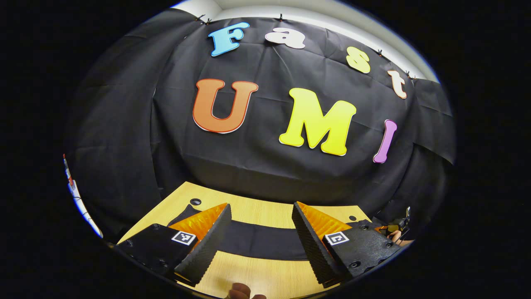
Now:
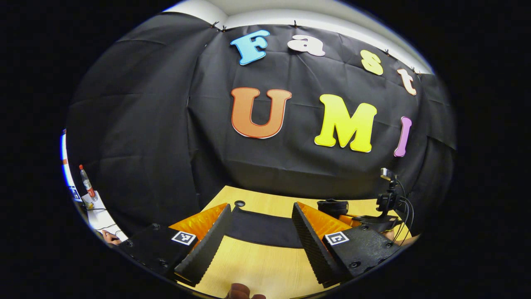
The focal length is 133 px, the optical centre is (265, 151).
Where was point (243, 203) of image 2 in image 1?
[199, 201]
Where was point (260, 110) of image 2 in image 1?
[222, 103]
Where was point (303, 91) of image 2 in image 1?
[272, 84]
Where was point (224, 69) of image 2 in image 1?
[195, 60]
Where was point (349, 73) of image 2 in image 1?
[328, 68]
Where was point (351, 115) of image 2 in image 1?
[324, 113]
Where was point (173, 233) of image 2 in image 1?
on the gripper
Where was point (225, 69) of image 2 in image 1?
[196, 60]
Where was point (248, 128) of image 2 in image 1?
[208, 122]
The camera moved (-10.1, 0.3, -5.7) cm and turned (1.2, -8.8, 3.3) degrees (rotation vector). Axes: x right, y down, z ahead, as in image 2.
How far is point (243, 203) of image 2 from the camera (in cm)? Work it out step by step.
Same point in image 1: (199, 201)
Lens distortion: too large to triangulate
Estimated depth ~ 59.1 cm
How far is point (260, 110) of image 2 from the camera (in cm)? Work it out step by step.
Same point in image 1: (222, 103)
Lens distortion: too large to triangulate
Estimated depth ~ 65.0 cm
